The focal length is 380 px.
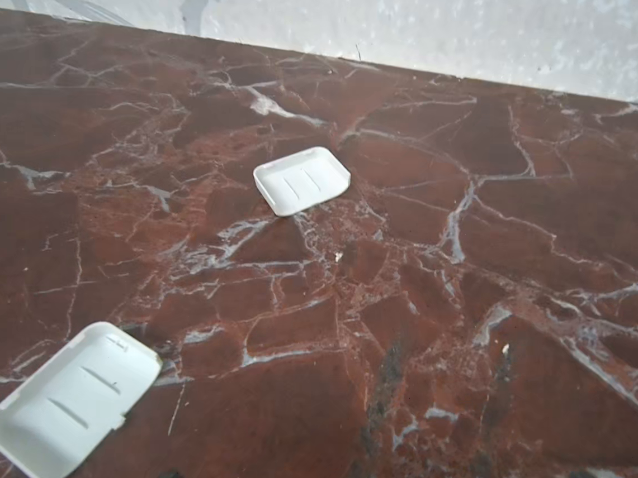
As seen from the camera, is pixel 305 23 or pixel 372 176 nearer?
pixel 372 176

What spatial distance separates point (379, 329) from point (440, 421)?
51 mm

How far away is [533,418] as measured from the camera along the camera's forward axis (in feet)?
0.507

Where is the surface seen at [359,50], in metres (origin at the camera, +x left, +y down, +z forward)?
(-0.046, -0.186, 0.418)

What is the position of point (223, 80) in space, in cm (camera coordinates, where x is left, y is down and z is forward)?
(8.1, -13.0, 36.4)

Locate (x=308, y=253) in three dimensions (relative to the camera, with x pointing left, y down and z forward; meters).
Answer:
(0.005, 0.009, 0.226)

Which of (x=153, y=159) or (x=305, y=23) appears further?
(x=305, y=23)

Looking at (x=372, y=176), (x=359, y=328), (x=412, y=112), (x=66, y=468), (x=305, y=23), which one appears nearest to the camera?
(x=66, y=468)

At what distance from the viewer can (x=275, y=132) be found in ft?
1.012

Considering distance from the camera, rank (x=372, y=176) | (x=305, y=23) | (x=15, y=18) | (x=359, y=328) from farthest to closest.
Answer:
1. (x=15, y=18)
2. (x=305, y=23)
3. (x=372, y=176)
4. (x=359, y=328)

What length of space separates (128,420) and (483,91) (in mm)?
359

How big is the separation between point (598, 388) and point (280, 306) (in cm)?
16.2

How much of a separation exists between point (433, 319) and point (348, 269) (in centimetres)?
5.4

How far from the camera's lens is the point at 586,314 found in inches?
7.39

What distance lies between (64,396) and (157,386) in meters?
0.036

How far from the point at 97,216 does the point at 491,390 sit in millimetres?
242

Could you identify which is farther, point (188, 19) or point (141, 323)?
point (188, 19)

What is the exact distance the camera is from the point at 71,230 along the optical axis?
0.245m

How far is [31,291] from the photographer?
216 millimetres

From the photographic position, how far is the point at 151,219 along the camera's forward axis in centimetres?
24.8

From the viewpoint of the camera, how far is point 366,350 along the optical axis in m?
0.182

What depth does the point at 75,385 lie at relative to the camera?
0.175 m

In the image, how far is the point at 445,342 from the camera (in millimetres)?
182
